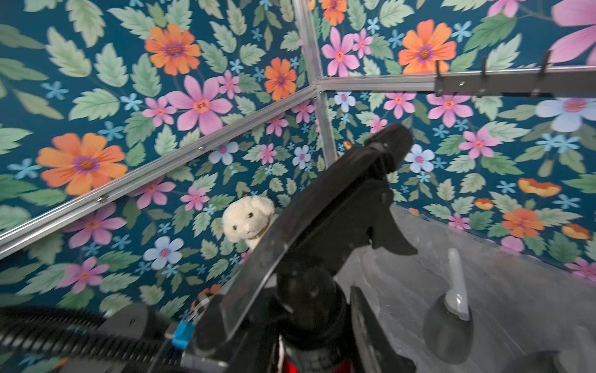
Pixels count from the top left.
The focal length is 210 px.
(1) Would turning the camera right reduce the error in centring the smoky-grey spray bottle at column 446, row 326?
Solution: Yes
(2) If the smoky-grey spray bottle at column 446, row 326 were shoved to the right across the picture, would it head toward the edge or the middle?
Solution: The edge
